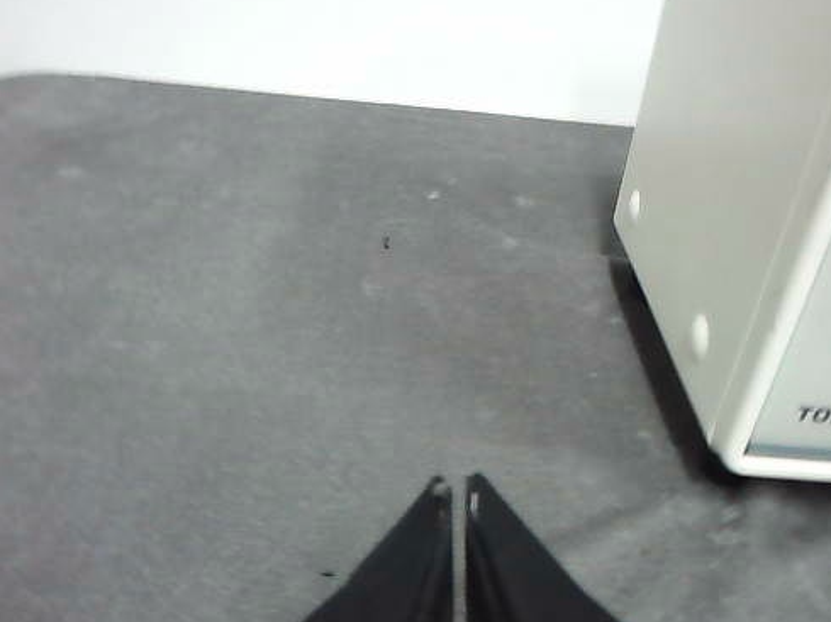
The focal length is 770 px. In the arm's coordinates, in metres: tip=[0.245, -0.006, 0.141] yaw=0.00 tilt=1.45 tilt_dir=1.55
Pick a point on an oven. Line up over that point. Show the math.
Oven: at (821, 195)
Where the gripper would land: below the picture
Offset right in the picture ≈ 0.102 m
Offset up in the picture ≈ 0.117 m
Picture right, in the arm's axes = (cos(yaw), sin(yaw)) = (cos(0.00), sin(0.00)) = (1.000, 0.000)
Picture up, in the arm's axes = (-sin(yaw), cos(yaw)) = (0.000, 1.000)
Move = offset right × picture right + offset up × picture up = 0.102 × (1.000, 0.000) + 0.117 × (0.000, 1.000) = (0.102, 0.117) m
New position = tip + move = (0.245, -0.006) + (0.102, 0.117) = (0.347, 0.111) m
Distance to move = √(0.102² + 0.117²) = 0.155 m
Lined up already (within 0.02 m)? 0.155 ≥ 0.02, so no
